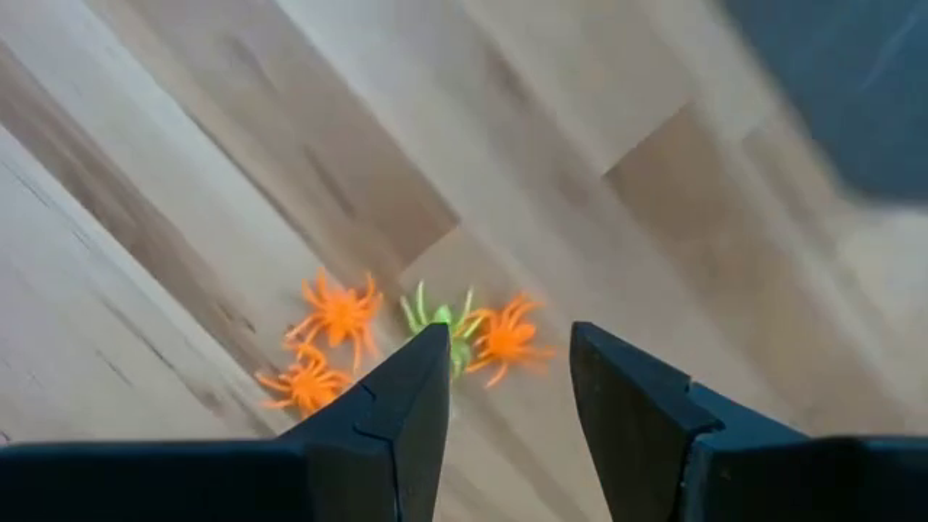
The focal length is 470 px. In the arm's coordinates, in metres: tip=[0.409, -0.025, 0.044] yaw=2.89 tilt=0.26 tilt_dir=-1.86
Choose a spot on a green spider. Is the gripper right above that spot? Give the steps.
Green spider: at (461, 331)
Spot straight below the gripper: (501, 300)
Error right in the image ≈ -0.014 m
Error up in the image ≈ -0.011 m
Image right, in the arm's axes = (cos(yaw), sin(yaw)) = (cos(2.89), sin(2.89)) = (-0.969, 0.249)
Image up, in the arm's axes = (-sin(yaw), cos(yaw)) = (-0.249, -0.969)
Move = error right × image right + error up × image up = -0.014 × (-0.969, 0.249) + (-0.011) × (-0.249, -0.969) = (0.016, 0.007) m
Target = tip + move = (0.409, -0.025) + (0.016, 0.007) = (0.425, -0.018) m
Distance to move = √(0.016² + 0.007²) = 0.017 m
Lined up (within 0.02 m)? 0.017 < 0.02, so yes
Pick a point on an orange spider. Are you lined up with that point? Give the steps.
Orange spider: at (500, 345)
Spot straight below the gripper: (501, 300)
Error right in the image ≈ 0.000 m
Error up in the image ≈ -0.016 m
Image right, in the arm's axes = (cos(yaw), sin(yaw)) = (cos(2.89), sin(2.89)) = (-0.969, 0.249)
Image up, in the arm's axes = (-sin(yaw), cos(yaw)) = (-0.249, -0.969)
Move = error right × image right + error up × image up = 0.000 × (-0.969, 0.249) + (-0.016) × (-0.249, -0.969) = (0.004, 0.016) m
Target = tip + move = (0.409, -0.025) + (0.004, 0.016) = (0.413, -0.009) m
Distance to move = √(0.004² + 0.016²) = 0.016 m
Lined up (within 0.02 m)? 0.016 < 0.02, so yes
